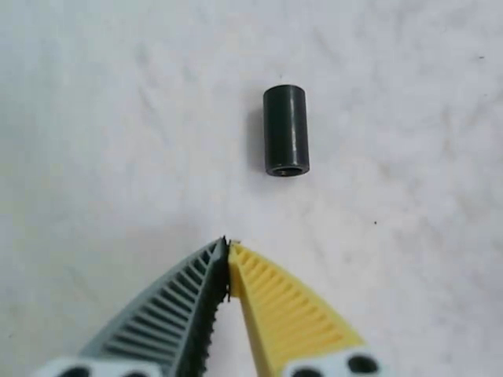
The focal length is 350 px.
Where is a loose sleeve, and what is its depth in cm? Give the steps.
Position in the image: (284, 130)
Opposite edges: (284, 85), (287, 176)
Span in pixels = √((287 − 284)² + (176 − 85)²) = 91 px
Actual span ≈ 3.8 cm
Depth = focal length × actual span ÷ span in pixels = 350 × 3.8 ÷ 91 = 14.6 cm
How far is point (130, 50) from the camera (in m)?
0.17
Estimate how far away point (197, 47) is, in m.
0.17
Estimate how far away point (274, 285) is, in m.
0.10
